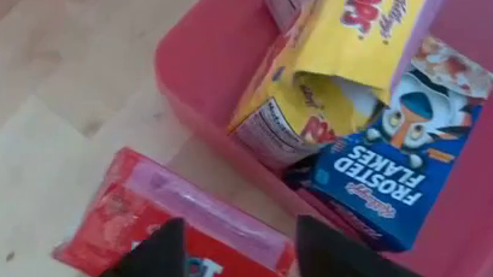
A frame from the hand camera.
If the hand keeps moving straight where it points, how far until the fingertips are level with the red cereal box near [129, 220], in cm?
0.9
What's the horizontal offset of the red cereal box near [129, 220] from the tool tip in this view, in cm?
left 3.2
